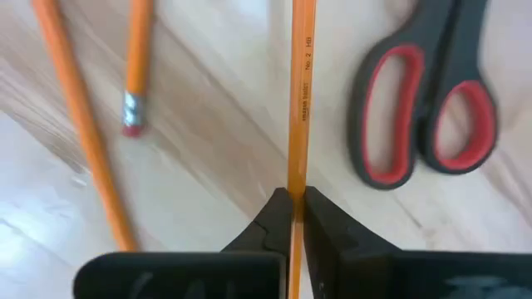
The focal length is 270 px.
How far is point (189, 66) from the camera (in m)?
0.118
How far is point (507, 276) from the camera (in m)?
0.036
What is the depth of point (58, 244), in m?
0.136
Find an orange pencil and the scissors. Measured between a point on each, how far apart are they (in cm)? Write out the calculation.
Orange pencil: pixel (141, 13), depth ~ 10.9 cm
Scissors: pixel (435, 41), depth ~ 11.7 cm
Offset in the image plane ~ 12.4 cm
Depth offset = 11.7 - 10.9 = 0.8 cm
Distance = sqrt(offset in the image plane**2 + depth offset**2) = sqrt(12.4**2 + 0.8**2) = 12.4 cm
